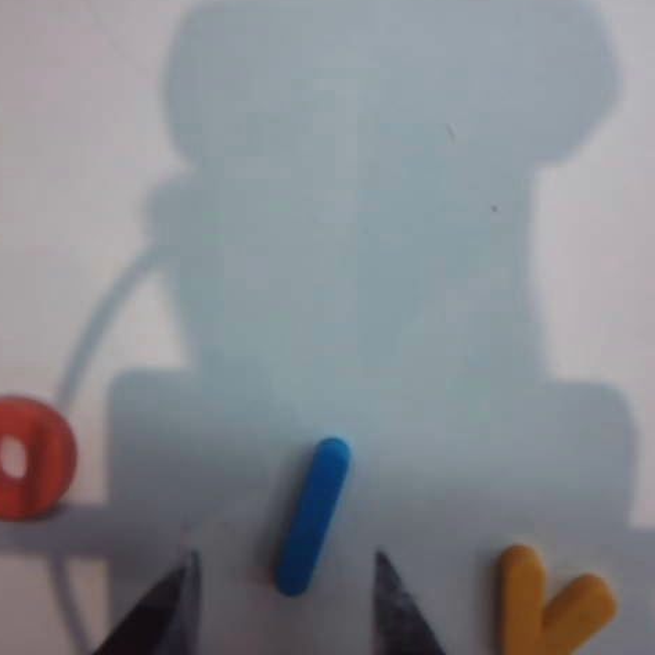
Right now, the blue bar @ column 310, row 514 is 2.5 centimeters from the gripper tips.
